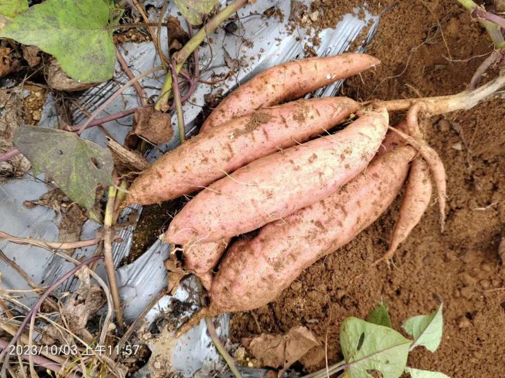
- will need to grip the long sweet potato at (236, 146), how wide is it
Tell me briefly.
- About 3.9 cm, judging by the image.
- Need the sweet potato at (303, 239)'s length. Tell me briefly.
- close to 26.7 cm
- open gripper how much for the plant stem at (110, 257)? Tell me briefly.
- Around 0.8 cm, I'd say.
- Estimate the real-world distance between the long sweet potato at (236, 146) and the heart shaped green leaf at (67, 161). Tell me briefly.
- Somewhere around 13.7 cm.
